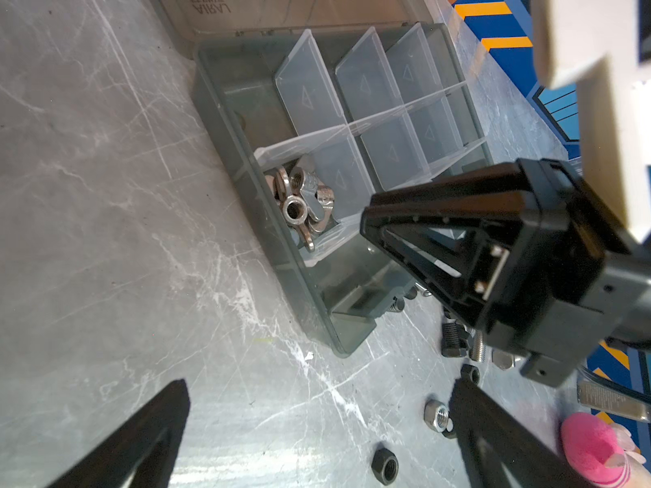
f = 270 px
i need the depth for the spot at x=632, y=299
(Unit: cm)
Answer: It's roughly 9.1 cm from the lens.
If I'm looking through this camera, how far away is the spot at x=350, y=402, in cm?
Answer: Estimated at 23.6 cm.
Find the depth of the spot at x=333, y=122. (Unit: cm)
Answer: I'd say 19.5 cm.
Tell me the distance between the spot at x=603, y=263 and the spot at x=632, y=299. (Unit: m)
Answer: I get 0.014 m.
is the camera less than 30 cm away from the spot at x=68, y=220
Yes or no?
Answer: Yes.
